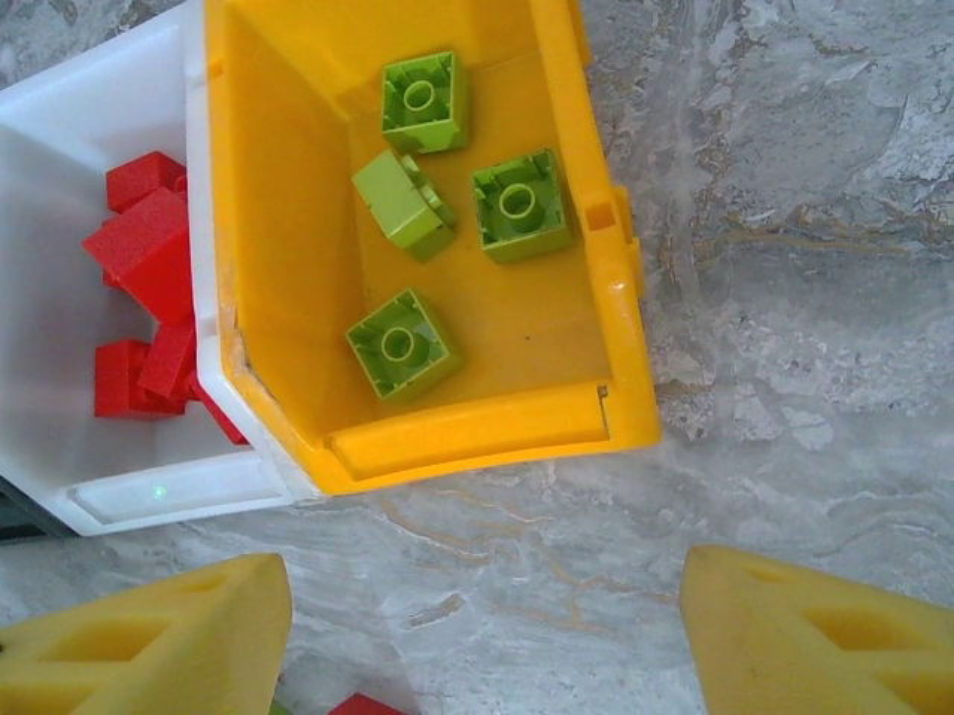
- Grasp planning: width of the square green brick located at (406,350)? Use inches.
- Close to 1.4 in.
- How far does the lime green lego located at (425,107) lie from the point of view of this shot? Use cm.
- Roughly 22.9 cm.
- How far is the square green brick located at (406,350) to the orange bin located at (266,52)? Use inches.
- About 4.8 in, straight-line.
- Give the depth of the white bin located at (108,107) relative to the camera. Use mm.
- Approximately 237 mm.
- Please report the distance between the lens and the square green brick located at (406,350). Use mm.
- Looks like 225 mm.
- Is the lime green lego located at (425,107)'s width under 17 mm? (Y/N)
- N
